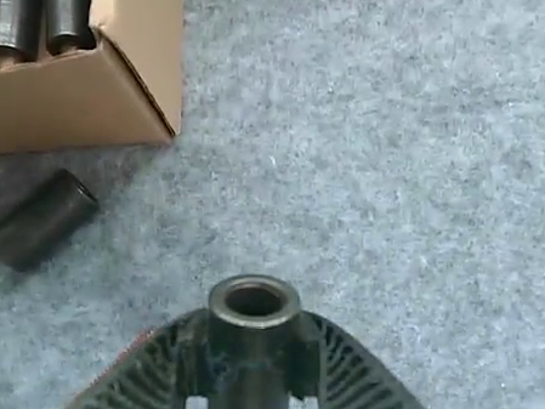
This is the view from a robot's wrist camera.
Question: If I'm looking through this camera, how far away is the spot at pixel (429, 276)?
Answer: ~17.5 centimetres.

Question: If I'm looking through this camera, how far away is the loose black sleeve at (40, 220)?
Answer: ~18.4 centimetres.

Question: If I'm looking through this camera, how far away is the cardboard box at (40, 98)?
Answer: ~16.0 centimetres.

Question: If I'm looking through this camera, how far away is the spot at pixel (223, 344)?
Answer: ~10.8 centimetres.

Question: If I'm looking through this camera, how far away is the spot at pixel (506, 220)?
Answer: ~17.8 centimetres.

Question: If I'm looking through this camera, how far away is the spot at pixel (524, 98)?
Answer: ~19.0 centimetres.

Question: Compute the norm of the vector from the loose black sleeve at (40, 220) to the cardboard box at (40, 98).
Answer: ~4.3 centimetres.

